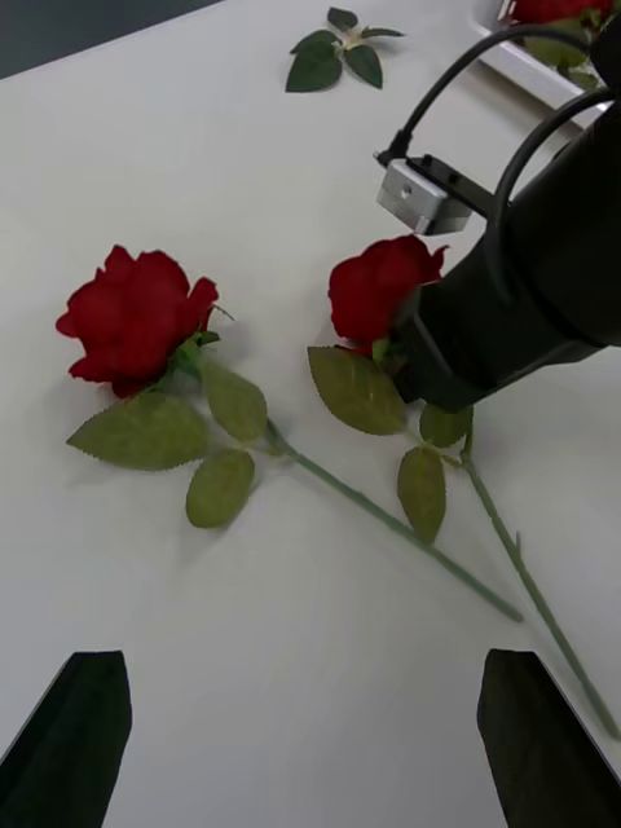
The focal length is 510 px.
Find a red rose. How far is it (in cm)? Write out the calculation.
Pixel: (128, 326)
Opposite edges: (82, 377), (179, 266)
Apparent size = √((179 - 82)² + (377 - 266)²) = 147 px
True size ≈ 8.5 cm
Depth = focal length × true size / apparent size = 510 × 8.5 / 147 = 29.5 cm
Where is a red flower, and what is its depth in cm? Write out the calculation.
Pixel: (365, 298)
Opposite edges: (335, 329), (418, 240)
Apparent size = √((418 - 335)² + (329 - 240)²) = 122 px
True size ≈ 7.4 cm
Depth = focal length × true size / apparent size = 510 × 7.4 / 122 = 30.9 cm
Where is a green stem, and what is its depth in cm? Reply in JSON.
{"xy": [514, 550], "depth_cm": 30.8}
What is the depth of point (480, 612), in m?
0.289
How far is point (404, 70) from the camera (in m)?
0.512
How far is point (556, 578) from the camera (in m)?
0.305
